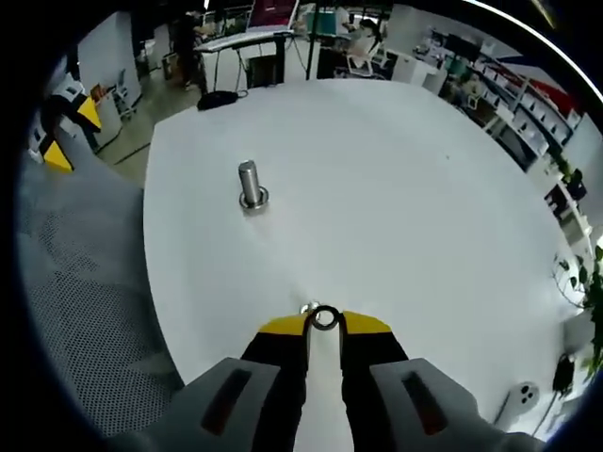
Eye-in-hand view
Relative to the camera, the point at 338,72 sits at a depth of 202.2 centimeters.
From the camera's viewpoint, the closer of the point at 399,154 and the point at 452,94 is the point at 399,154.
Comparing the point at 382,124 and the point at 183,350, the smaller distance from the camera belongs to the point at 183,350.
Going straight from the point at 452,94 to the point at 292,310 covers 476.6 centimeters.
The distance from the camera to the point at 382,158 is 33.0 centimeters.
